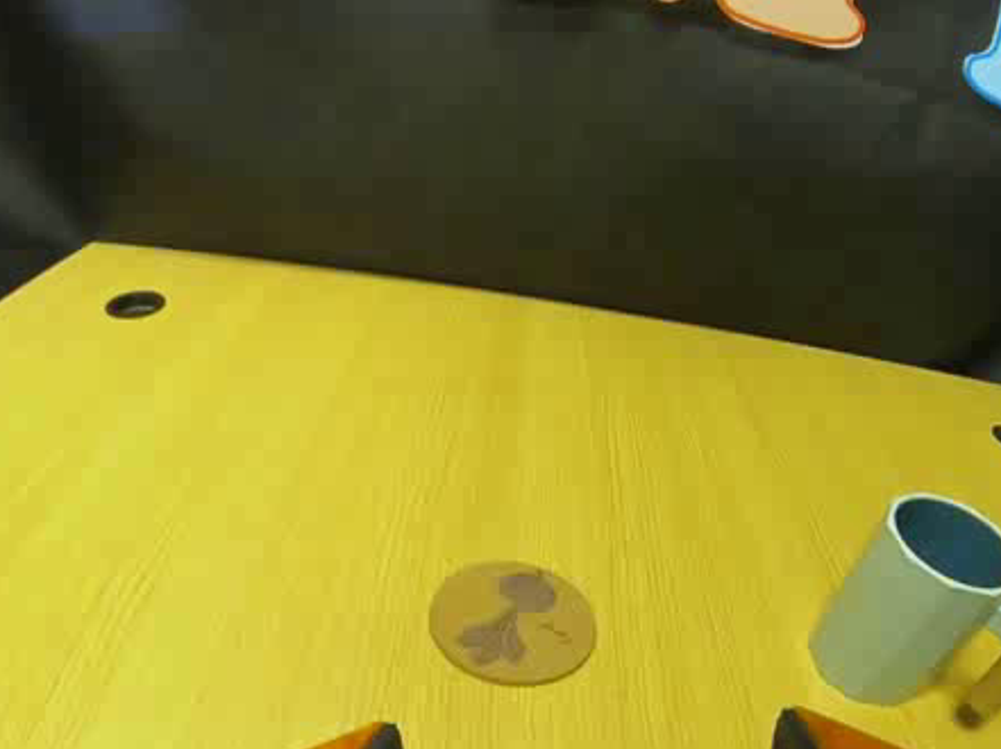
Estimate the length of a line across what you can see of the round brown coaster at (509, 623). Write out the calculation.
Physical size ≈ 7.9 cm
Edges: (430, 624), (595, 624)
Size in pixels = 595 - 430 = 165 px
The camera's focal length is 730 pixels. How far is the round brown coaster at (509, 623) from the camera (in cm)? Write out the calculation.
Depth = focal length · physical size / size in pixels = 730 · 7.9 / 165 = 35.0 cm
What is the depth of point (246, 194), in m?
0.587
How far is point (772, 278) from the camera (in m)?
0.691
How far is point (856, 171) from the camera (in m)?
0.620
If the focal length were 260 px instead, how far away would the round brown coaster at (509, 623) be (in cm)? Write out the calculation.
Depth = focal length · physical size / size in pixels = 260 · 7.9 / 165 = 12.4 cm
